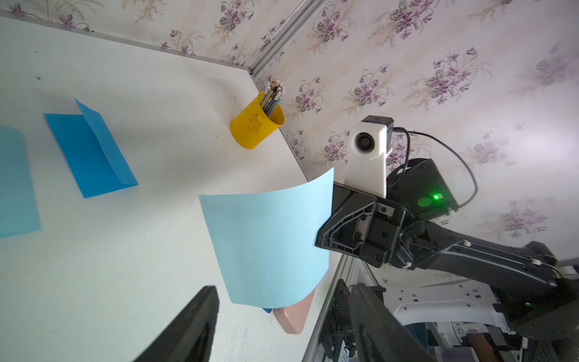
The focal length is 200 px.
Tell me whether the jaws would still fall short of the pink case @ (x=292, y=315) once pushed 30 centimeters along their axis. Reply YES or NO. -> NO.
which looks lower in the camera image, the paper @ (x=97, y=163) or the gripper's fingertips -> The gripper's fingertips are lower in the camera image.
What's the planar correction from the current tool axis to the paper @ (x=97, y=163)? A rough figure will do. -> 11 inches left, 1 inch down.
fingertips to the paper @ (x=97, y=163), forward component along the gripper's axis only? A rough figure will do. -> 8 inches.
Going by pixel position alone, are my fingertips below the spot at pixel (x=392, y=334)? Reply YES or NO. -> NO.
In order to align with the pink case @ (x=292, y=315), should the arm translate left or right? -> Right.
